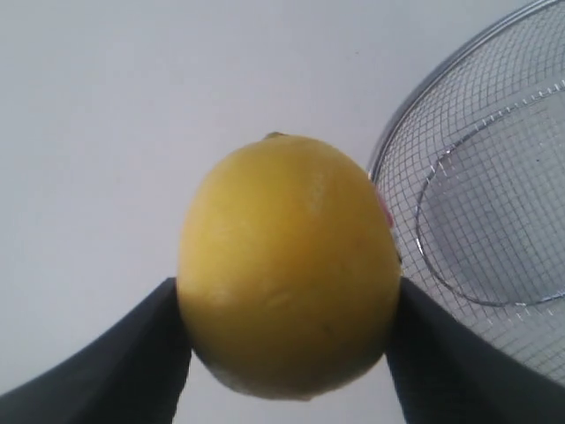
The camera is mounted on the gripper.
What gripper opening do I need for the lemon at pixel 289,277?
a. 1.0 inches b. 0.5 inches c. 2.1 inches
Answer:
c
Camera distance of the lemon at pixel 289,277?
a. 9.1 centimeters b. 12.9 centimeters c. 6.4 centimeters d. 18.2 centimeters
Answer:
a
